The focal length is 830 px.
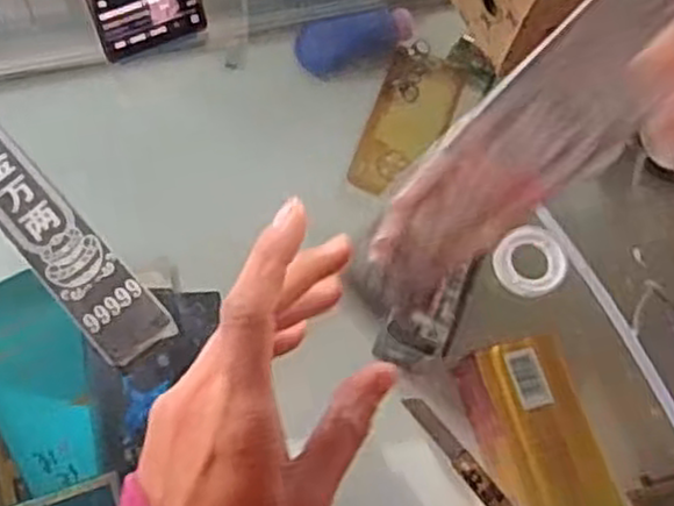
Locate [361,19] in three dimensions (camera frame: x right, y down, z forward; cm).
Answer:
(2.3, -22.4, 78.9)

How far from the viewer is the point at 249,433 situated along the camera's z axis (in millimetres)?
290

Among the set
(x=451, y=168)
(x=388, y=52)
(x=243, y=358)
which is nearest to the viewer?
(x=243, y=358)

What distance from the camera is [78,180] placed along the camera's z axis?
81.8cm

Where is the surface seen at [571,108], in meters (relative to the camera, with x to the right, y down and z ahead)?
(0.080, -0.050, 0.294)

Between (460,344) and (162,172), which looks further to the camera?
(162,172)

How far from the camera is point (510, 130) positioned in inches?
12.23

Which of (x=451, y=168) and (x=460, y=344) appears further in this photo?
(x=460, y=344)

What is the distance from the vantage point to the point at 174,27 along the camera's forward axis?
54.1cm

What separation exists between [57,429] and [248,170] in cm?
32.5

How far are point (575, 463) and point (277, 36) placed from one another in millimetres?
452

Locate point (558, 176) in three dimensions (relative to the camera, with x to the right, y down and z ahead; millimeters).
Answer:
(79, -28, 311)

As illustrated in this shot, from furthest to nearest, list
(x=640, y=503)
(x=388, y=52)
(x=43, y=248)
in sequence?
(x=388, y=52), (x=640, y=503), (x=43, y=248)

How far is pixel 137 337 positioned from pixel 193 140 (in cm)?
40.4

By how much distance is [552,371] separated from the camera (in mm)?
668

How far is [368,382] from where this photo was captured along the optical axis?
1.067ft

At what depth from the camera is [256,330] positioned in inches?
11.52

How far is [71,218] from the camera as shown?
18.58 inches

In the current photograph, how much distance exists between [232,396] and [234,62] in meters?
0.56

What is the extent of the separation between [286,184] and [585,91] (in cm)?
58.0

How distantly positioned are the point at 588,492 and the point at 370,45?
42.9 cm

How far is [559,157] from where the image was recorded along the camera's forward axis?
1.003 feet

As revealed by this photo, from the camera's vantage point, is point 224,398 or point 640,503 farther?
point 640,503
